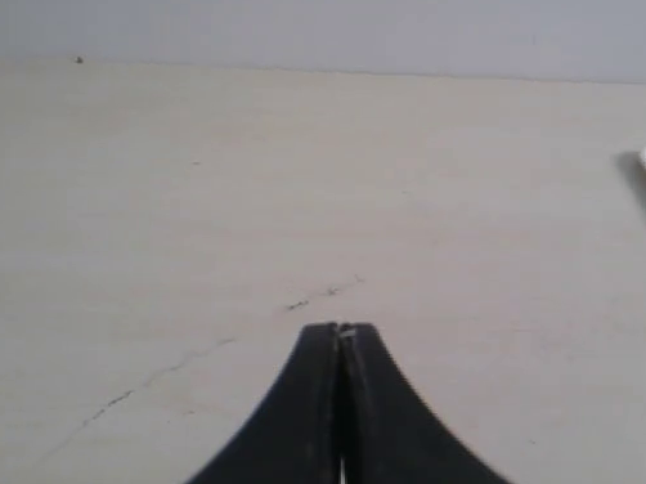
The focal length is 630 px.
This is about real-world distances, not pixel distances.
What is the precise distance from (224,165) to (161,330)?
176 mm

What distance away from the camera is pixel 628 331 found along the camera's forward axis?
0.370 m

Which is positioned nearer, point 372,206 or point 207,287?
point 207,287

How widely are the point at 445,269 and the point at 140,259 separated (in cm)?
19.4

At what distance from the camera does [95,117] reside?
54.8cm

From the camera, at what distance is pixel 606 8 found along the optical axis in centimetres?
59.7

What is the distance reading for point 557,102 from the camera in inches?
23.93

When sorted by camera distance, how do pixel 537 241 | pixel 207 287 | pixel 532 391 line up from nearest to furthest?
pixel 532 391 < pixel 207 287 < pixel 537 241

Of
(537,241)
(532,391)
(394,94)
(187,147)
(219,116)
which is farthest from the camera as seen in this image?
(394,94)

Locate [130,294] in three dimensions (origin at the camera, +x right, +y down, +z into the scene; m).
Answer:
(-0.113, 0.030, 0.378)

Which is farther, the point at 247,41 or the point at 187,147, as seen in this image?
the point at 247,41

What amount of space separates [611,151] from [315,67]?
292 millimetres

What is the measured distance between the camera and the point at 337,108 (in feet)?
1.901

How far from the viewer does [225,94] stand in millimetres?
595

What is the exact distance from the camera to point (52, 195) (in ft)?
1.500

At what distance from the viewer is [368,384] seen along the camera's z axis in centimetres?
9.3

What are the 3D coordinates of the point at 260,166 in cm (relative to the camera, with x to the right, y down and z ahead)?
(-4.9, -5.9, 49.6)

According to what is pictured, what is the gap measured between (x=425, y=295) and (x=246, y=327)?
0.110 metres

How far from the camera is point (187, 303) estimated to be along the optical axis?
1.224 feet

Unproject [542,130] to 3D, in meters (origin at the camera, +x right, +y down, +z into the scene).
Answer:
(0.197, -0.100, 0.562)

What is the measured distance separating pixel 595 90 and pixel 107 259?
498mm

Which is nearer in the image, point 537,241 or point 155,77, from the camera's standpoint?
point 537,241

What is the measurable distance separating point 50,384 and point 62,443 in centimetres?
3.7
